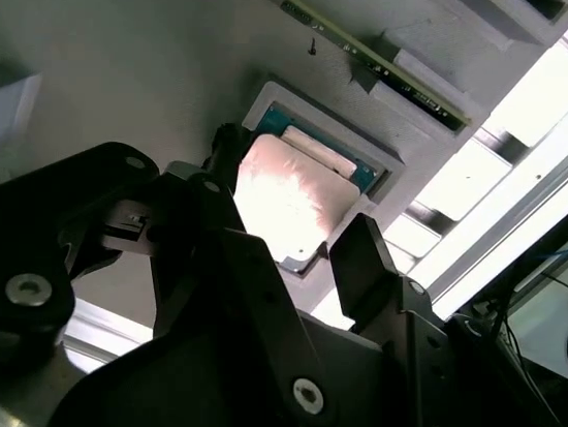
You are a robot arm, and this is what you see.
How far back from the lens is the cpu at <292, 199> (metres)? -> I'd say 0.146 metres.
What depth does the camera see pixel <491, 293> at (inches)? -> The camera is 48.1 inches from pixel <491, 293>.
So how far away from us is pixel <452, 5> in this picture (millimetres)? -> Looks like 130 millimetres.
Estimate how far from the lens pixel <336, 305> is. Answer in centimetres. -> Close to 20.0 centimetres.
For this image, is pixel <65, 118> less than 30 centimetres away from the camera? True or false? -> true
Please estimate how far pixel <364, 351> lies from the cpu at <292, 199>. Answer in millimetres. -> Estimated: 67 millimetres.
